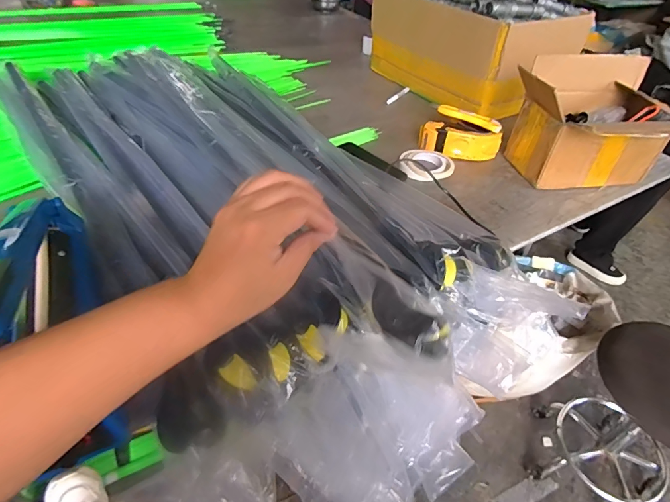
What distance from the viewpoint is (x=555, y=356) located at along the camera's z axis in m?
0.944

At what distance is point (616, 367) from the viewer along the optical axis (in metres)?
0.767

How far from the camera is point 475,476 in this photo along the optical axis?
1.037 m

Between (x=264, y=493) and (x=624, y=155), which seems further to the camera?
(x=624, y=155)

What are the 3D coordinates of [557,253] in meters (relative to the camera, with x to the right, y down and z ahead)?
(1.007, 0.010, 1.654)

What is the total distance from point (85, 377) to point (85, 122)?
0.665 meters

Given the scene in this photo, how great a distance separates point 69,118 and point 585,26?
1150 mm

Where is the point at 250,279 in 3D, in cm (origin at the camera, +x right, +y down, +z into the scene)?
(-5.5, 1.9, 26.7)

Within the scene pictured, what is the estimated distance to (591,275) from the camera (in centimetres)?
152.2

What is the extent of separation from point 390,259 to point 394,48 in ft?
2.809

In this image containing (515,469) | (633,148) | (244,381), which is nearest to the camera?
(244,381)

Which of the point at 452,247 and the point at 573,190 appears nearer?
the point at 452,247

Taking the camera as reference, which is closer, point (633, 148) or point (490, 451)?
point (633, 148)

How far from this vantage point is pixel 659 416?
697 millimetres

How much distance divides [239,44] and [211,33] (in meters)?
0.095

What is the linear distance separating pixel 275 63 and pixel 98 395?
112.0cm

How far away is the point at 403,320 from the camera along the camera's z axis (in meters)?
0.241

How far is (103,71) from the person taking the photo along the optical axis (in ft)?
2.884

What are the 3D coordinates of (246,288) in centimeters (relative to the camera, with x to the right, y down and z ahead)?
(-5.8, 2.5, 26.9)

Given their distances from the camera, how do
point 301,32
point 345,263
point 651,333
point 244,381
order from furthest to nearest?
point 301,32 > point 651,333 > point 244,381 > point 345,263

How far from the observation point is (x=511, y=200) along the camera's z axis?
681 mm

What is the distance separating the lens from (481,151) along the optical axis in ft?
2.593

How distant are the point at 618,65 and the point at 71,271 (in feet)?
3.155
